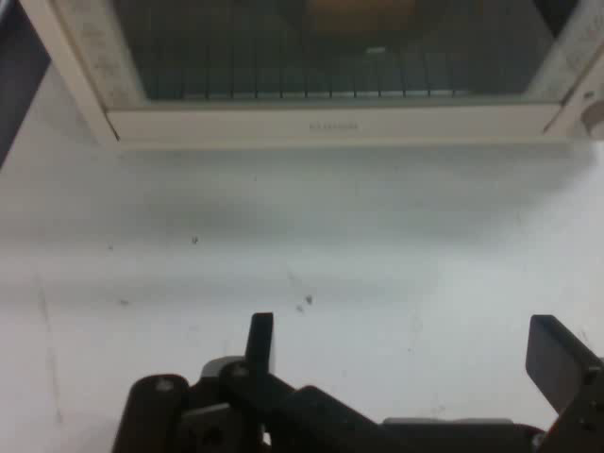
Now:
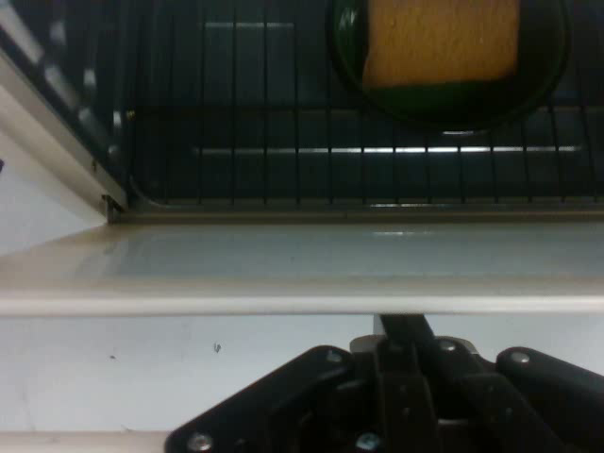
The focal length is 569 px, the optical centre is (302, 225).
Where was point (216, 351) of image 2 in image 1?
[194, 243]
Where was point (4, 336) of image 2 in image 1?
[24, 232]
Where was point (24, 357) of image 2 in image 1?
[39, 247]
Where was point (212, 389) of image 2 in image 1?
[190, 268]
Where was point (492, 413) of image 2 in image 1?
on the gripper
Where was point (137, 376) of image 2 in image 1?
[130, 259]
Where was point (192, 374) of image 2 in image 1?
[174, 257]
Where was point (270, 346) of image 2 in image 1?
[236, 237]
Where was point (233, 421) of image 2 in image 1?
on the gripper
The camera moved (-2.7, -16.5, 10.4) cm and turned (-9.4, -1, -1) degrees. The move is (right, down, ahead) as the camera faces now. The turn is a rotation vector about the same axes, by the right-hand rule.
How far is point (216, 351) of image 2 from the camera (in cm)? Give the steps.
In image 1: (194, 243)
Lens distortion: small
With the camera's turn undone = (194, 243) rotated by (9.4, 1, 1) degrees = (204, 147)
Parallax in y = 147 - 351 = -204 px
Pixels from centre = 147 - 225 = -78 px
Depth = (focal length · move down - pixels from centre · move ahead) / parallax = (569 · (-16.5) - (-78) · 10.4) / (-204) = (-9388.5 - (-811.2)) / (-204) = -8577.3 / (-204) = 42.0 cm
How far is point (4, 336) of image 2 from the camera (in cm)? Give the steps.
In image 1: (24, 232)
Lens distortion: small
With the camera's turn undone = (24, 232) rotated by (9.4, 1, 1) degrees = (34, 133)
Parallax in y = 133 - 336 = -203 px
Pixels from centre = 133 - 225 = -92 px
Depth = (focal length · move down - pixels from centre · move ahead) / parallax = (569 · (-16.5) - (-92) · 10.4) / (-203) = (-9388.5 - (-956.8)) / (-203) = -8431.7 / (-203) = 41.5 cm
